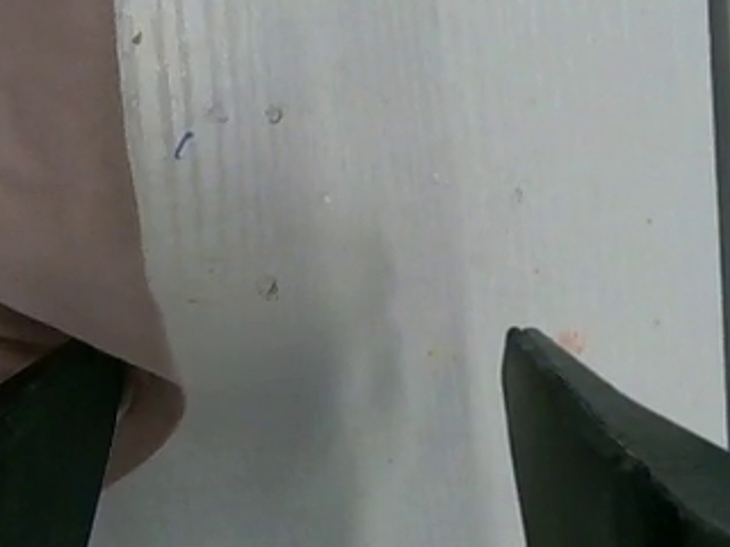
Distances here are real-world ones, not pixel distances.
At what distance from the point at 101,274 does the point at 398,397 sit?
0.216 feet

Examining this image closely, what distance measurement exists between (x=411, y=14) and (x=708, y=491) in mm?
113

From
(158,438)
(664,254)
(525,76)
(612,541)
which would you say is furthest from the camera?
(664,254)

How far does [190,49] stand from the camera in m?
0.152

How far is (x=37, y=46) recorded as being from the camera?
5.38 inches

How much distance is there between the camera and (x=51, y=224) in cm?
14.0

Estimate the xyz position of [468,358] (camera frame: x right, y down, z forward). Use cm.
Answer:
(2.1, 1.7, 18.6)

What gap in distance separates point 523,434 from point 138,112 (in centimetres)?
8.2

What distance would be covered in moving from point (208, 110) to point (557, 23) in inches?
3.08

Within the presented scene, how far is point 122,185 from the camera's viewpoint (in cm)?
14.5

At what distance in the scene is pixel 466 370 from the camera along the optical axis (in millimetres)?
187

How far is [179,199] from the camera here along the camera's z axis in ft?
0.510

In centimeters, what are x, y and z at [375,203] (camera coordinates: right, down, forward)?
(0.2, -1.4, 17.2)

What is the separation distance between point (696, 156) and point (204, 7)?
4.76 inches

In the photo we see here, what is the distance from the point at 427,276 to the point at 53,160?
2.99 inches

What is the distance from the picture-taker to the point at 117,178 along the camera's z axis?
0.145 meters

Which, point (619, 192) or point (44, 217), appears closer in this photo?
point (44, 217)

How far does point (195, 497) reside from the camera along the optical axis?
0.541 feet

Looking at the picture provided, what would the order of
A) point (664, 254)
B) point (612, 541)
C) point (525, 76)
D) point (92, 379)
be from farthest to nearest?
1. point (664, 254)
2. point (525, 76)
3. point (92, 379)
4. point (612, 541)

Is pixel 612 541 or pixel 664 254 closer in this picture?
pixel 612 541

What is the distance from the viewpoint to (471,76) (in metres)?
0.177

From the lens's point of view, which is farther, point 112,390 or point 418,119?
point 418,119

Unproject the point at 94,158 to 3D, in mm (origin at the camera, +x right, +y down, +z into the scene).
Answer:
(-44, -19, 142)
